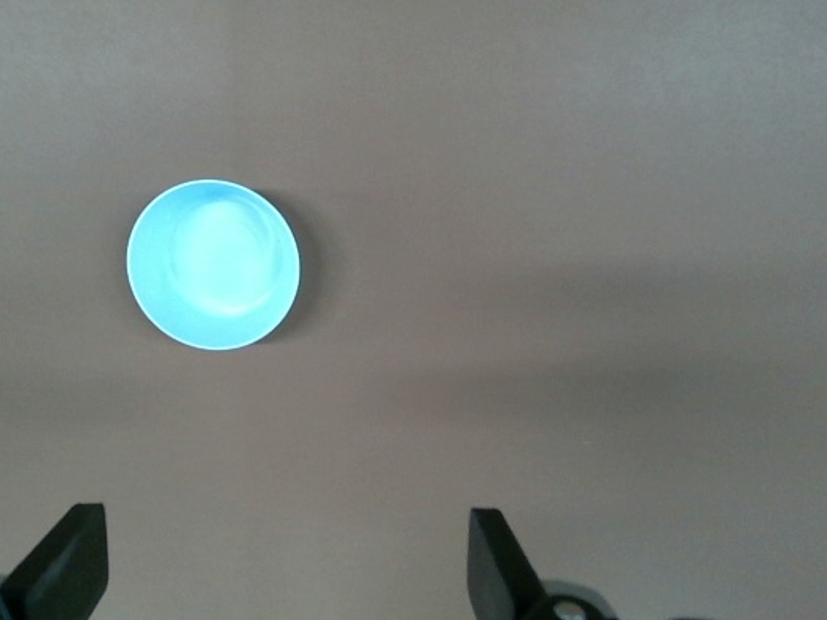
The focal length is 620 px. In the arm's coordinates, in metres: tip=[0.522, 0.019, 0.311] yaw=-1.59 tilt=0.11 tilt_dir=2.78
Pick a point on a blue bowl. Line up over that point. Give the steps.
Blue bowl: at (215, 264)
Going straight down, the gripper lands at: (331, 285)
Offset right in the picture ~ -0.087 m
Offset up in the picture ~ 0.016 m
Picture right, in the arm's axes = (cos(yaw), sin(yaw)) = (cos(-1.59), sin(-1.59)) = (-0.019, -1.000)
Picture up, in the arm's axes = (-sin(yaw), cos(yaw)) = (1.000, -0.019)
Move = offset right * picture right + offset up * picture up = -0.087 * (-0.019, -1.000) + 0.016 * (1.000, -0.019) = (0.018, 0.087) m
Target = tip + move = (0.522, 0.019) + (0.018, 0.087) = (0.540, 0.106) m
Length of the move = sqrt(0.018**2 + 0.087**2) = 0.089 m
Lined up before moving (within 0.02 m)? 0.089 >= 0.02, so no
